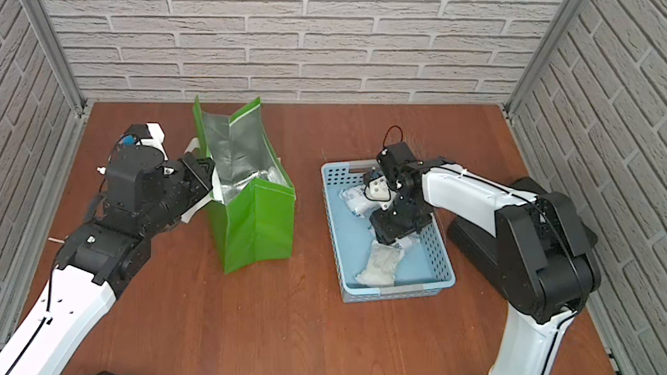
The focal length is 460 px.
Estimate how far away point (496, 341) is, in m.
0.852
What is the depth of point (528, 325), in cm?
55.4
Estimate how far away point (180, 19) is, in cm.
106.7
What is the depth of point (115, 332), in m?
0.856
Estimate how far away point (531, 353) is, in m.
0.578
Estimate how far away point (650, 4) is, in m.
0.818
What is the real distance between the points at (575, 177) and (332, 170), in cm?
54.5
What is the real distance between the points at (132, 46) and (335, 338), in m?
0.812
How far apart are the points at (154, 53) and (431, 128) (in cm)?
73.7
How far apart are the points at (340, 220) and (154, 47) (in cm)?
61.5
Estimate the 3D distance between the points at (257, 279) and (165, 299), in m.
0.185
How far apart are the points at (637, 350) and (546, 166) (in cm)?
43.4
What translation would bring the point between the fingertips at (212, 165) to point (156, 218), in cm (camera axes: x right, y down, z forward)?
-5.3, 6.3, -15.6
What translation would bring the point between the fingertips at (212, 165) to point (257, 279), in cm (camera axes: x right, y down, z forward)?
6.6, 24.0, 18.6
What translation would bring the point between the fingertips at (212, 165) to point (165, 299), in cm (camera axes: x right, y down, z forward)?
-11.4, 26.9, 15.2
